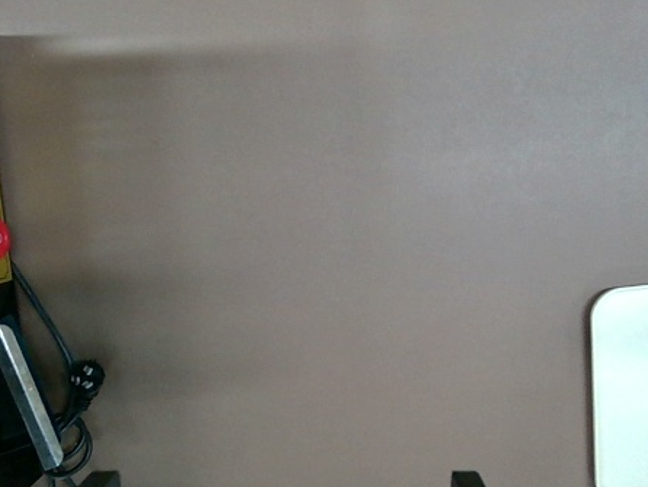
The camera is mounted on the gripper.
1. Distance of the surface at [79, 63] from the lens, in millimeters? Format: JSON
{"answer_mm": 565}
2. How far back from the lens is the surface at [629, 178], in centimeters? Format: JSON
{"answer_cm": 57.4}
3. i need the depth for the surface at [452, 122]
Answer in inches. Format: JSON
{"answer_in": 22.4}
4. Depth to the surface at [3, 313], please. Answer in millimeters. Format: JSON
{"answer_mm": 546}
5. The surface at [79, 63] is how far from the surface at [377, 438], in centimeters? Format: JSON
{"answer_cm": 48.7}
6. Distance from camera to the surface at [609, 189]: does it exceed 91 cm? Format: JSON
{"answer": false}
